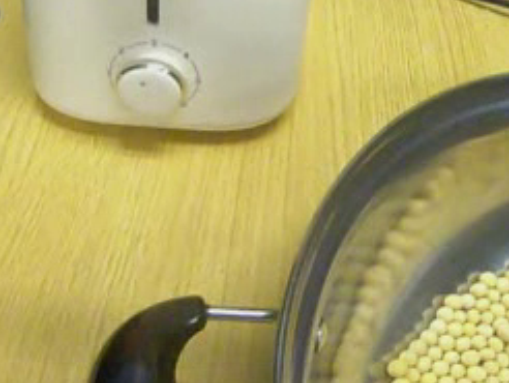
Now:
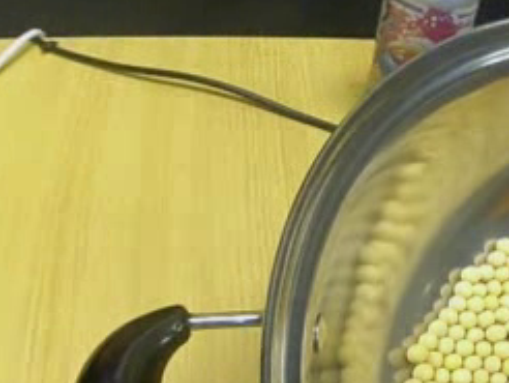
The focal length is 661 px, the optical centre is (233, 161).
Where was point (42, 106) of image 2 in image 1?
[398, 27]
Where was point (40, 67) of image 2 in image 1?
out of view
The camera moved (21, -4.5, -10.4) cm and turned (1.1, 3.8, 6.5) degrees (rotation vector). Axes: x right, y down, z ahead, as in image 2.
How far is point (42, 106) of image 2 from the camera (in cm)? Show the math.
Match in image 1: (398, 27)
Lens distortion: too large to triangulate
Depth by eye ≈ 49.2 cm
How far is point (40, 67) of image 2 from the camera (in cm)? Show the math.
Match in image 1: out of view, so can't triangulate
Depth by eye ≈ 53.5 cm
